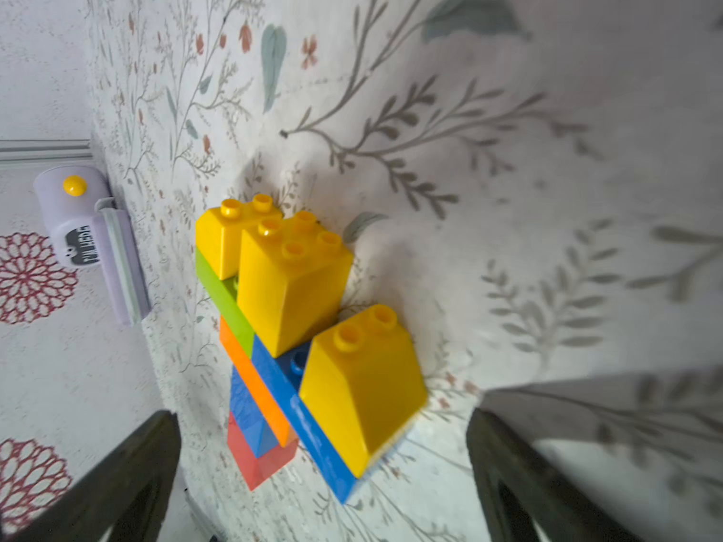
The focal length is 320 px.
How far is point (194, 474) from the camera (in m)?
0.54
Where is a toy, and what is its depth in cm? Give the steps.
Location: (221, 224)
Endpoints: (206, 260), (259, 194)
Size in the image = √((259 - 206)² + (260 - 194)²) = 85 px
Physical size ≈ 3.9 cm
Depth = focal length × physical size / size in the image = 320 × 3.9 / 85 = 14.7 cm
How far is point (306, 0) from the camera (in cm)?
11.7
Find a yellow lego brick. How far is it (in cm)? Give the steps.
Location: (361, 389)
Endpoints: (316, 421), (415, 353)
Size in the image = √((415 - 316)² + (421 - 353)²) = 120 px
Physical size ≈ 3.9 cm
Depth = focal length × physical size / size in the image = 320 × 3.9 / 120 = 10.4 cm
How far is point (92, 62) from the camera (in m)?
0.47
